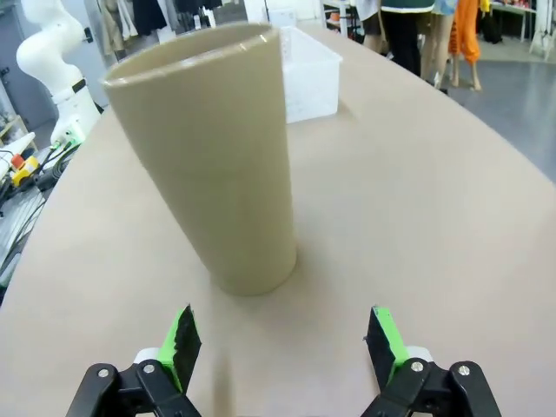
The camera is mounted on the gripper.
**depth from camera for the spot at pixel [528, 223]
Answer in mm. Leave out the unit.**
210

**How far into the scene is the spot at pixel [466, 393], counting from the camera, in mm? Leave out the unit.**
69

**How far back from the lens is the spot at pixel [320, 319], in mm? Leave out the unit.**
192

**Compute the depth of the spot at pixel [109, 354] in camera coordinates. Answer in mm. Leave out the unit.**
191

